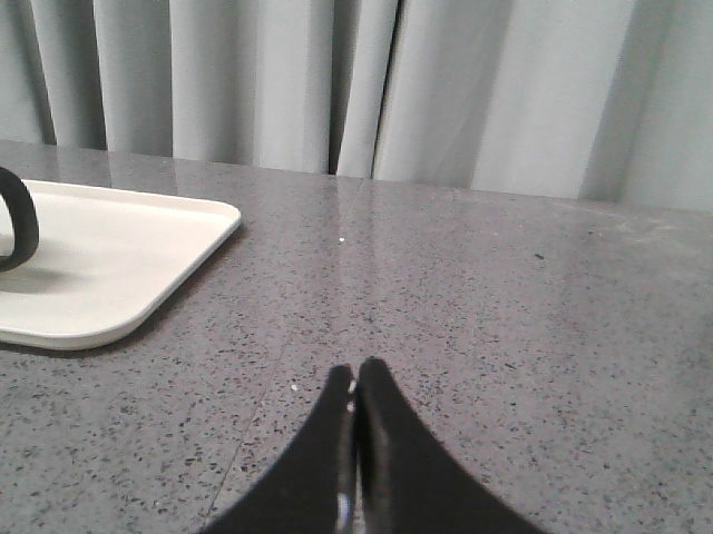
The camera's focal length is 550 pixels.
Query: Depth of the surface at (x=320, y=91) from the viewer?
(A) 16.2 inches (B) 24.1 inches (C) 10.9 inches
Result: B
Query: I'd like to know which is nearer the camera: the surface at (x=437, y=359) or the surface at (x=148, y=463).
(A) the surface at (x=437, y=359) (B) the surface at (x=148, y=463)
Result: B
Query: Does the surface at (x=334, y=288) appear closer to the camera than the surface at (x=266, y=116) in this picture?
(A) Yes (B) No
Result: A
Query: how far away is the surface at (x=369, y=183) from the camera in this shot
(A) 13.1 inches (B) 24.4 inches
Result: B
Query: From where this photo was taken, how far away is the surface at (x=637, y=18)?
(A) 21.3 inches (B) 43.1 inches (C) 10.5 inches (D) 87.3 inches
Result: A
